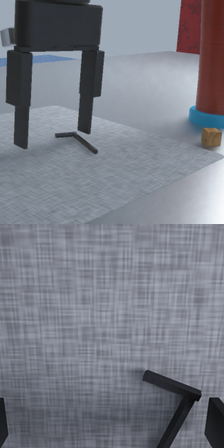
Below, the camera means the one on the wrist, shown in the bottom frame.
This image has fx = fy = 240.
(1) distance camera the spot at [187, 241]
Measure in m.
Solution: 0.114
(2) Tell me which of the spot at [60, 403] and the spot at [80, 240] sits nearer to the lens.
Solution: spot at [80, 240]
(3) Estimate the camera's range to the hex key at [182, 407]. Measure in m.
Solution: 0.129
(4) Tell me the distance between the hex key at [182, 407] and the spot at [165, 280]. Measure in m.
Solution: 0.067
(5) Would the spot at [91, 355] be more than 0.05 m from the camera in this shot? Answer yes or no.
Solution: yes
